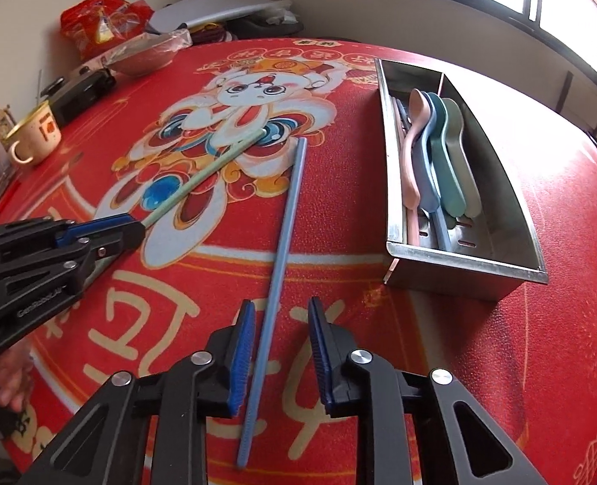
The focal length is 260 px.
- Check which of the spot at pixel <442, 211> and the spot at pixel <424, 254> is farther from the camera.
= spot at pixel <442, 211>
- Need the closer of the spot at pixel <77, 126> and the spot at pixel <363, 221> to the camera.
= spot at pixel <363, 221>
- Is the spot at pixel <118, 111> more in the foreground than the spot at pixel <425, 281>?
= no
